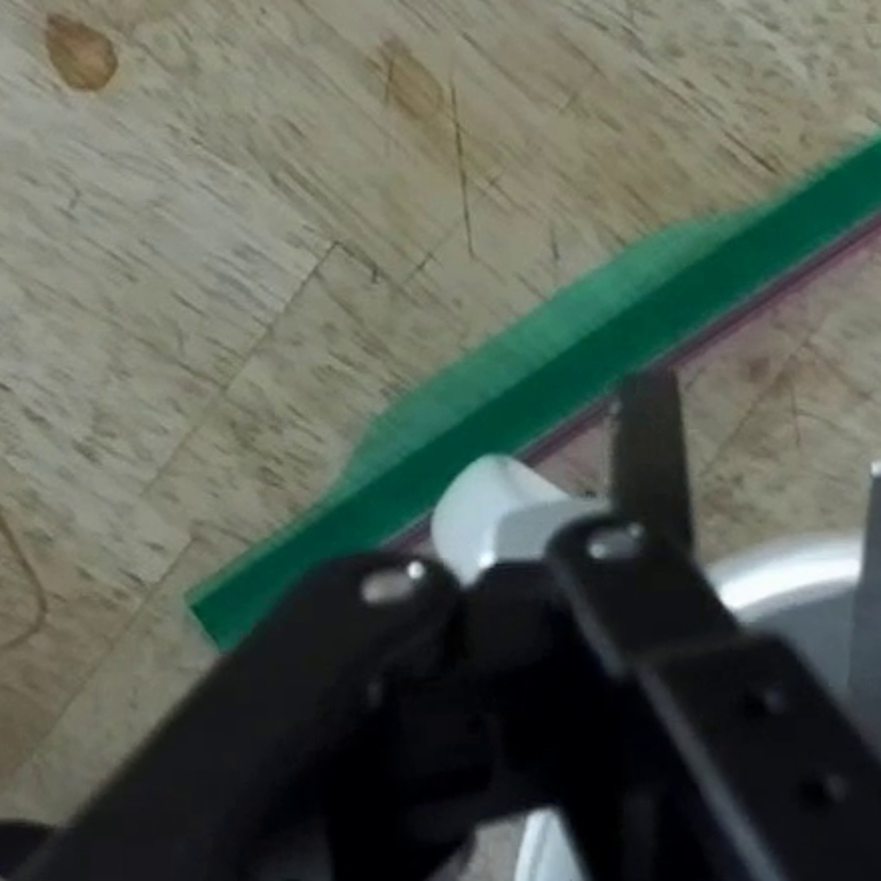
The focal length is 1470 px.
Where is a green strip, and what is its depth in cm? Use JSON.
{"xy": [653, 298], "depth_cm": 28.6}
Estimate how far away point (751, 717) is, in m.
0.095
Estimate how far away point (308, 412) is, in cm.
29.0
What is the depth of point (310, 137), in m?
0.294
